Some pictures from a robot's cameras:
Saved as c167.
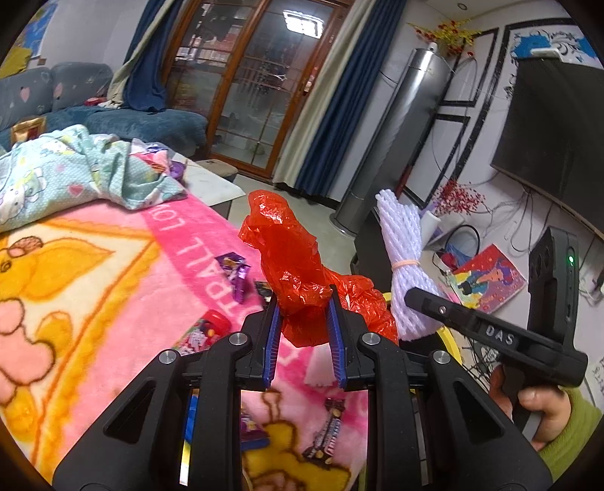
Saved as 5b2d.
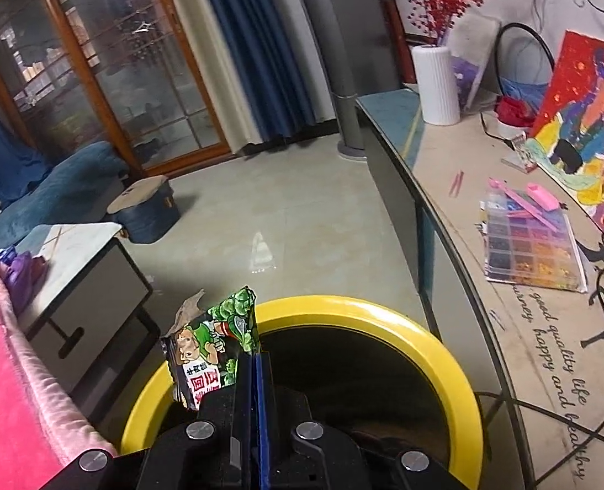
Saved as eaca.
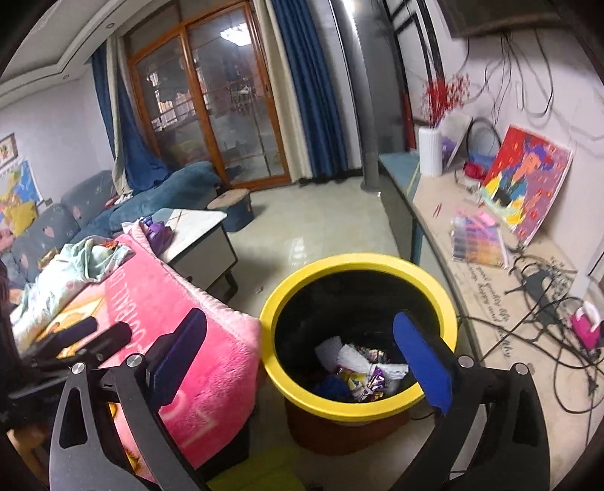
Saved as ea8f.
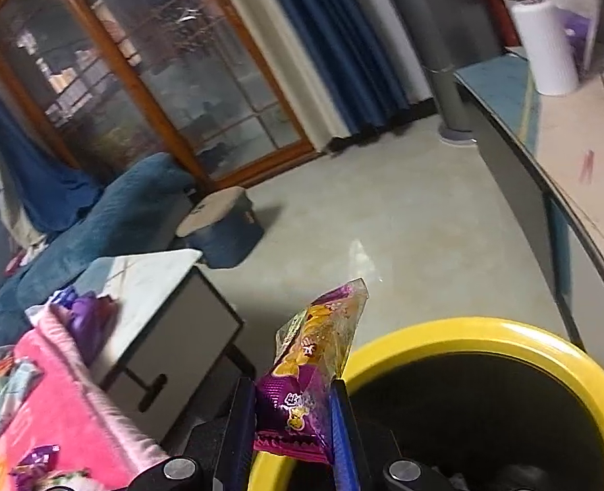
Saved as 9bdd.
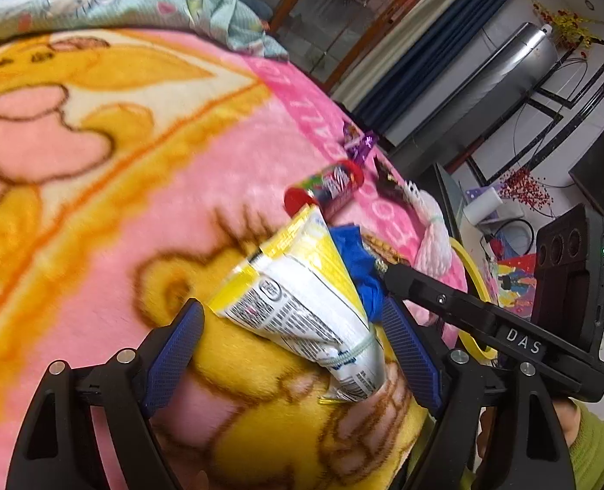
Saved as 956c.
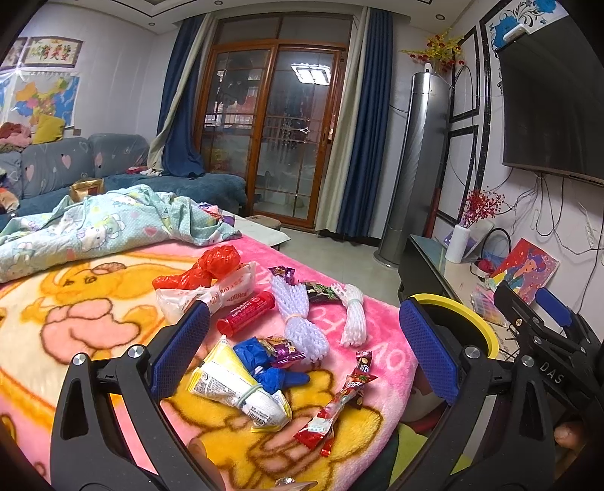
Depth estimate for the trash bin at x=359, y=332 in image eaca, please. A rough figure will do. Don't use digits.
Forty-five centimetres
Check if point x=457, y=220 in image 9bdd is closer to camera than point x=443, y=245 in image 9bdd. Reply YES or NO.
NO
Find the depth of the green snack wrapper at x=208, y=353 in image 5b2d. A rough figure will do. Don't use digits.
Thirteen centimetres
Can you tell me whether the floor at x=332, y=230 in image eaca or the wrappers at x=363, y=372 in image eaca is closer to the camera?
The wrappers
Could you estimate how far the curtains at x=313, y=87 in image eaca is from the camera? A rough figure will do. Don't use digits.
One hundred fifty-two centimetres
